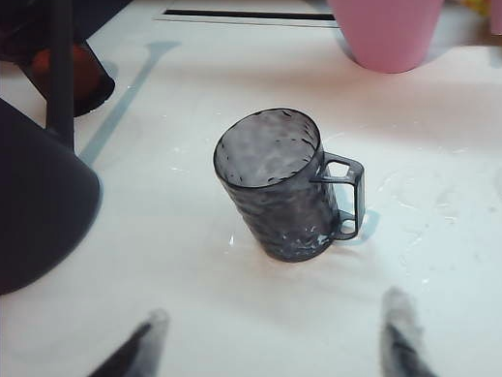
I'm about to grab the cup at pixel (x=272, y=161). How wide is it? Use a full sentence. Edge to edge, the cup at pixel (x=272, y=161) spans 7.7 centimetres.
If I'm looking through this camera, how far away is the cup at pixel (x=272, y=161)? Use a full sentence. The cup at pixel (x=272, y=161) sits 33.6 centimetres from the camera.
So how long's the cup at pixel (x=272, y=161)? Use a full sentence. The estimated length of the cup at pixel (x=272, y=161) is 11.5 centimetres.
